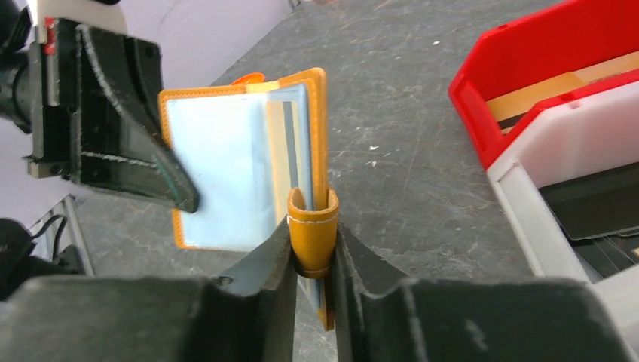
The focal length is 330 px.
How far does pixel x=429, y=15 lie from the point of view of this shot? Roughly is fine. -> approx. 20 in
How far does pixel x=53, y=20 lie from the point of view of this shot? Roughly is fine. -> approx. 7 in
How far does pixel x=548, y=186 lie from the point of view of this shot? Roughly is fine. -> approx. 10 in
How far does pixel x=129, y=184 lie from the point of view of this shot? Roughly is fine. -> approx. 8 in
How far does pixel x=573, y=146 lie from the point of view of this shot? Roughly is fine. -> approx. 9 in
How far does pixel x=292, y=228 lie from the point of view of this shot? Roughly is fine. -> approx. 4 in
